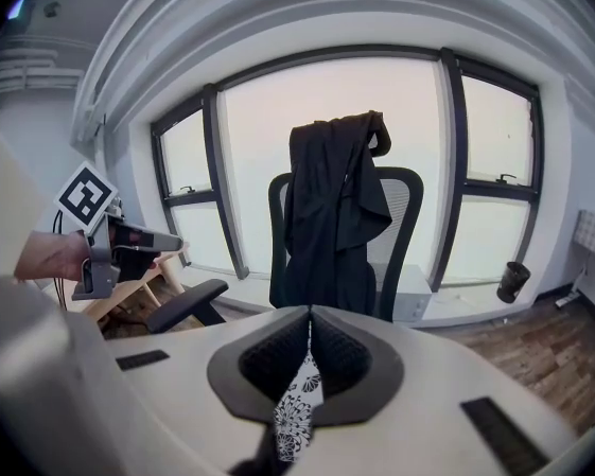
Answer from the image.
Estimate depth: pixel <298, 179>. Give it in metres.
0.510 m.

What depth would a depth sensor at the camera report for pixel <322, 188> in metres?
0.485 m.

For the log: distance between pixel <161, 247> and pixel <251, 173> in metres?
1.055 m.

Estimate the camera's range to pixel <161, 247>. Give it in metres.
0.200 m.

